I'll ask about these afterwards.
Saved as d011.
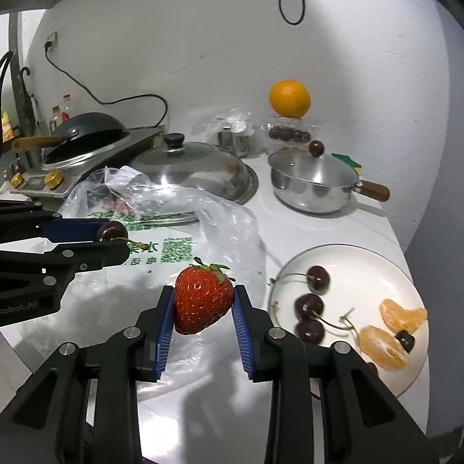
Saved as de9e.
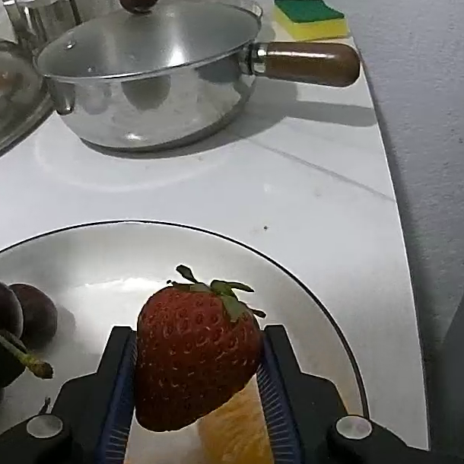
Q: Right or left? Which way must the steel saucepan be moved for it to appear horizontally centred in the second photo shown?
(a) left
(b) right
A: b
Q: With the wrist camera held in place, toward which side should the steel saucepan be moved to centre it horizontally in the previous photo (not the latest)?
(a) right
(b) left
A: b
